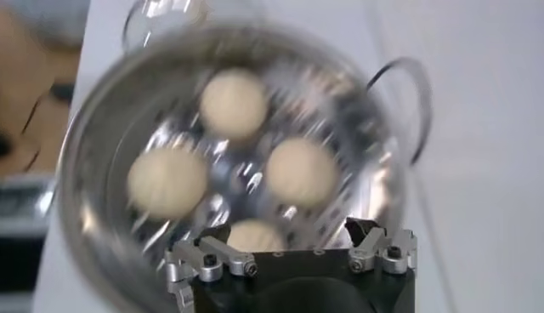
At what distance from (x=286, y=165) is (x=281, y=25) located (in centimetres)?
42.8

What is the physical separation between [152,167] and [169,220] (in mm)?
59

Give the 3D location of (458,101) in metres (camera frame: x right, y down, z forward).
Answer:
(0.400, -0.130, 0.602)

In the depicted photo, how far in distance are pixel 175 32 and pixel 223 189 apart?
0.172m

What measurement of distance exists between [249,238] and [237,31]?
21.6 cm

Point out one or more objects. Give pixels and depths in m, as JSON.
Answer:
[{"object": "steamer basket", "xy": [93, 145], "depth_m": 0.265}, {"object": "baozi", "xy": [233, 102], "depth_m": 0.298}]

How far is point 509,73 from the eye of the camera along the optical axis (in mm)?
638

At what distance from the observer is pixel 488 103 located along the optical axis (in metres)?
0.611

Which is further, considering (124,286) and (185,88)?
(185,88)

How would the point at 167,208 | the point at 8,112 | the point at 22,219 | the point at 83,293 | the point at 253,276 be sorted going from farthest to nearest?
the point at 8,112
the point at 22,219
the point at 83,293
the point at 167,208
the point at 253,276

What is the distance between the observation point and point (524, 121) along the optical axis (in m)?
0.601

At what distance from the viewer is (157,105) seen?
33.0 centimetres

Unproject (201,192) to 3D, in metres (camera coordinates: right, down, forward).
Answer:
(-0.076, 0.032, 0.291)

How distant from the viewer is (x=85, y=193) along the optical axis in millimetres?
245

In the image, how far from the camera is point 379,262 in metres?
0.156

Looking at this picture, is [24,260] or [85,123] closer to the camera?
[85,123]

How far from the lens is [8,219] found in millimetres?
880

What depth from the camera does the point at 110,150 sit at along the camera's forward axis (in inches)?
11.67
